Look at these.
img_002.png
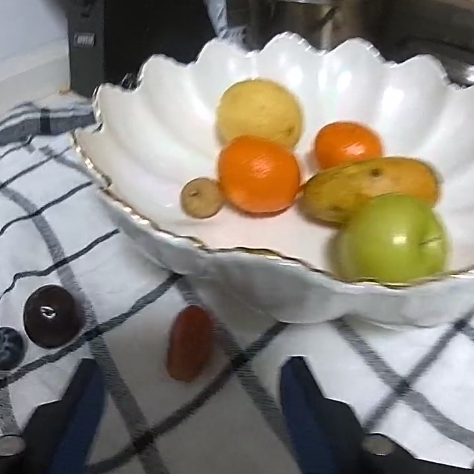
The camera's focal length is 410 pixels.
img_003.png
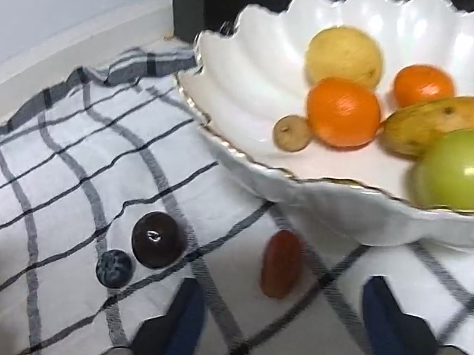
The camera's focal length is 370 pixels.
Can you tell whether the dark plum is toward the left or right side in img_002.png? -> left
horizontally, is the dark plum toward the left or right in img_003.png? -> left
